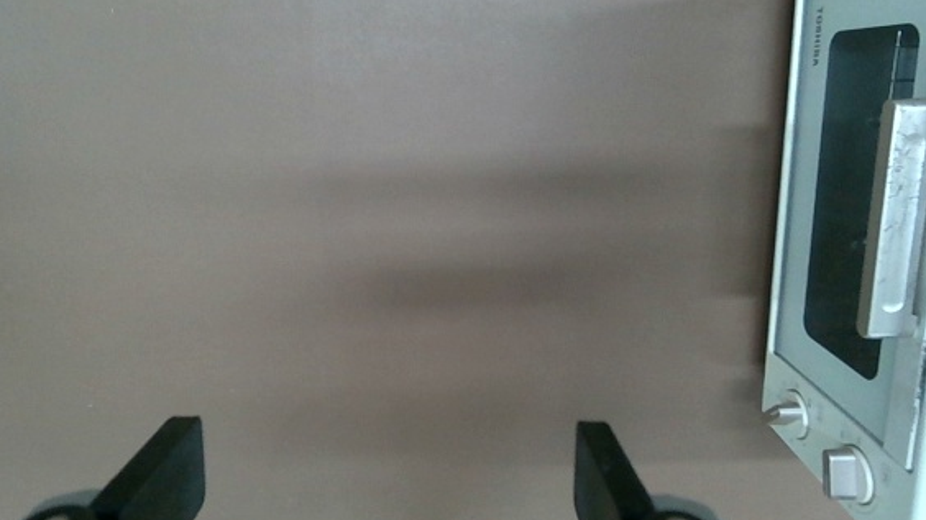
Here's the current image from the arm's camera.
The width of the handle is 1 inch.
The estimated length of the handle is 5 inches.
